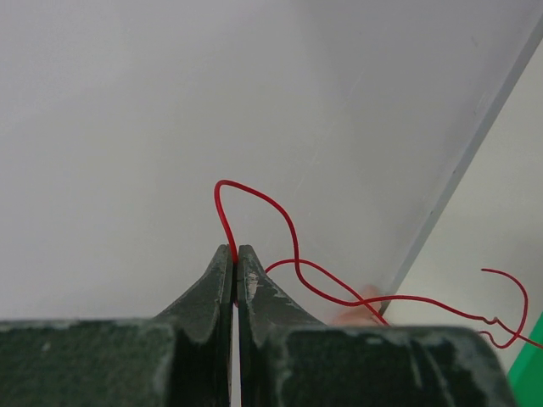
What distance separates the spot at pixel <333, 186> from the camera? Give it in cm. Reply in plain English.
From where the picture was taken, the spot at pixel <333, 186> is about 56.0 centimeters away.

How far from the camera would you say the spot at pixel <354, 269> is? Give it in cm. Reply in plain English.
The z-distance from the camera to the spot at pixel <354, 269> is 61.1 centimeters.

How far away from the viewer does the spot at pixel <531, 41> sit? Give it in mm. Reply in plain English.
The estimated depth of the spot at pixel <531, 41> from the camera is 635 millimeters.

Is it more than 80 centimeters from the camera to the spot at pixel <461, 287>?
nope

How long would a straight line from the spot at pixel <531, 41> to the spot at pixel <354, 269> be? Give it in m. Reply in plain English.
distance from the spot at pixel <531, 41> to the spot at pixel <354, 269> is roughly 0.475 meters

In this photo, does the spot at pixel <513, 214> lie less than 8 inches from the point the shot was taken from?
nope

